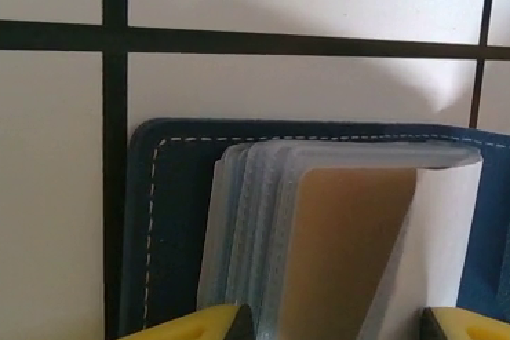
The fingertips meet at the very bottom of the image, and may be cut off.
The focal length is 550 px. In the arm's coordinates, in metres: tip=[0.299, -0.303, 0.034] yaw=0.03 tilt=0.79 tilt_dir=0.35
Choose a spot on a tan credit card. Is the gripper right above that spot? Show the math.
Tan credit card: pixel (339, 267)
Going straight down, the gripper lands at: (337, 330)
Error right in the picture ≈ -0.002 m
Error up in the picture ≈ 0.014 m
Picture right, in the arm's axes = (cos(yaw), sin(yaw)) = (cos(0.03), sin(0.03)) = (1.000, 0.030)
Picture up, in the arm's axes = (-sin(yaw), cos(yaw)) = (-0.030, 1.000)
Move = error right * picture right + error up * picture up = -0.002 * (1.000, 0.030) + 0.014 * (-0.030, 1.000) = (-0.002, 0.014) m
Target = tip + move = (0.299, -0.303) + (-0.002, 0.014) = (0.297, -0.289) m
Distance to move = sqrt((-0.002)^2 + 0.014^2) = 0.014 m
Lined up (within 0.02 m)? 0.014 < 0.02, so yes
